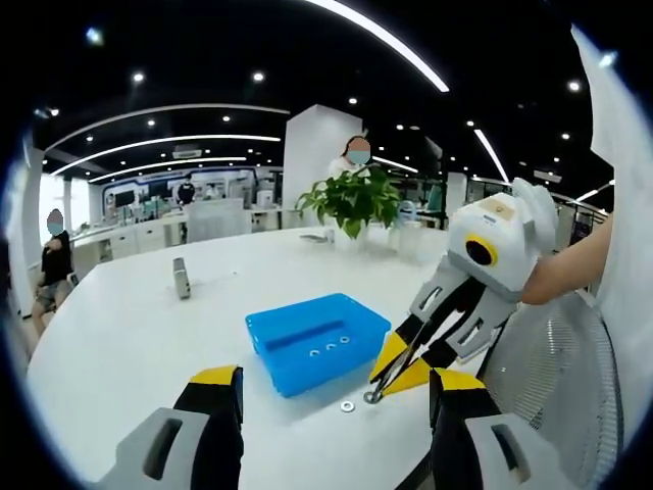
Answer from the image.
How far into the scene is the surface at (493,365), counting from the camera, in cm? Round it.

24 cm

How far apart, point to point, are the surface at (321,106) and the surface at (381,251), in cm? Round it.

282 cm

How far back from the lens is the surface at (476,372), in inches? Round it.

9 in

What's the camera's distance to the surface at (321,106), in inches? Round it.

99 in

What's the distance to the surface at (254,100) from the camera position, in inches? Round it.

97 in

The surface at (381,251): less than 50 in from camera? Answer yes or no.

Yes

